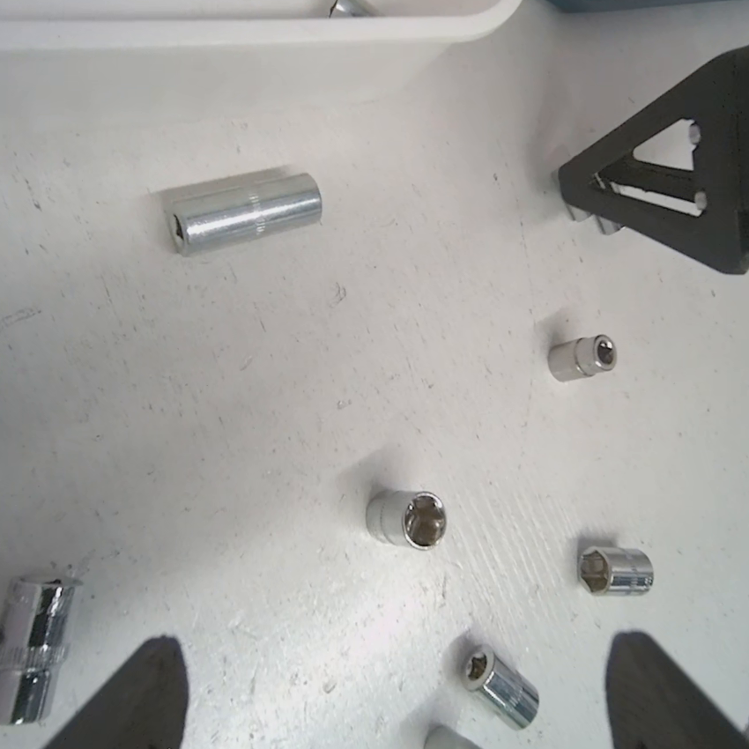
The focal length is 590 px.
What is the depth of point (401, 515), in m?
0.183
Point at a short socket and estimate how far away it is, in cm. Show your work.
Position in the image: (579, 358)
Endpoints: (549, 366), (616, 349)
Size in pixels = √((616 - 549)² + (366 - 349)²) = 69 px
Real size ≈ 2.7 cm
Depth = focal length × real size / size in pixels = 590 × 2.7 / 69 = 23.1 cm
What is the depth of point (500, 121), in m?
0.263
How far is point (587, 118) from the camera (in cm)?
29.1
